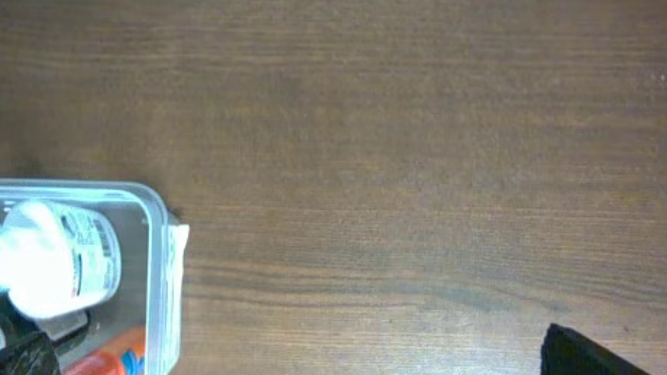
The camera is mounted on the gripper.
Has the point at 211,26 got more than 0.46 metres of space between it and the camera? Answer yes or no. no
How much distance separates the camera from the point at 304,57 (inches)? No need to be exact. Roughly 14 inches.
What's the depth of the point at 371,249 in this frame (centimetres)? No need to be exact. Close to 34 centimetres.
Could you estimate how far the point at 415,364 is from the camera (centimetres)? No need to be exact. Roughly 34 centimetres from the viewpoint.
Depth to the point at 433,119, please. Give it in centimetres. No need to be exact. Approximately 36 centimetres.
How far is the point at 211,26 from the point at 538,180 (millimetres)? My estimate is 267 millimetres.
